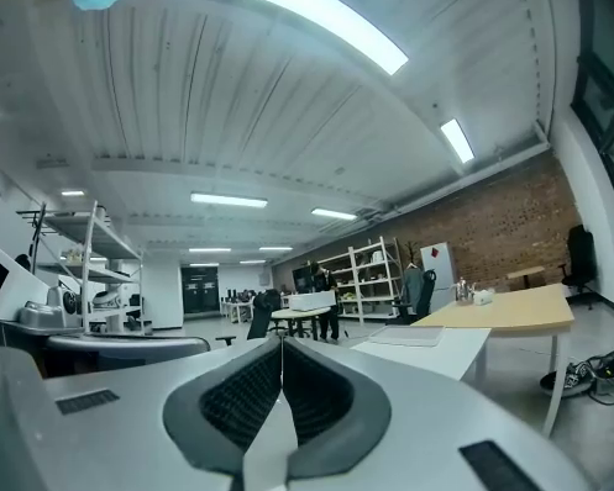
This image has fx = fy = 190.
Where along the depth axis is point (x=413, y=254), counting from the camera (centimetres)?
373.9
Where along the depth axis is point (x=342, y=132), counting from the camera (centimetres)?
210.4
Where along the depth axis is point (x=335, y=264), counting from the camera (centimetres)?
590.5
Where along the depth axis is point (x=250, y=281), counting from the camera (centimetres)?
685.7
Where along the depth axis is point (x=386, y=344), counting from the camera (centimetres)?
90.3
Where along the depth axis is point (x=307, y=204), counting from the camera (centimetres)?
399.7
